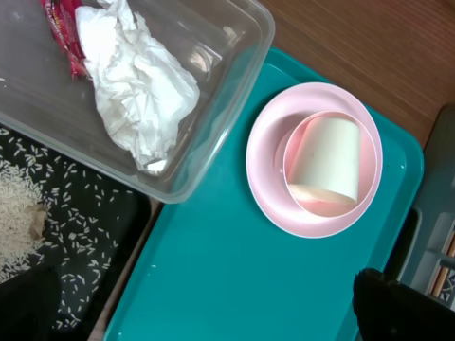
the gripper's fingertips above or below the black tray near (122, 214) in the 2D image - below
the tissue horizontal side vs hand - left
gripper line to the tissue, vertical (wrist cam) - up: 1cm
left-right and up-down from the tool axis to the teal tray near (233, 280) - right: 3cm and down: 21cm
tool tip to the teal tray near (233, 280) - 29cm
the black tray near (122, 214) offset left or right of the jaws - left: 9cm
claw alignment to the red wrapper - left: 13cm and up: 5cm
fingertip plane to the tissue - 23cm
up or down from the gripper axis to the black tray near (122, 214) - down
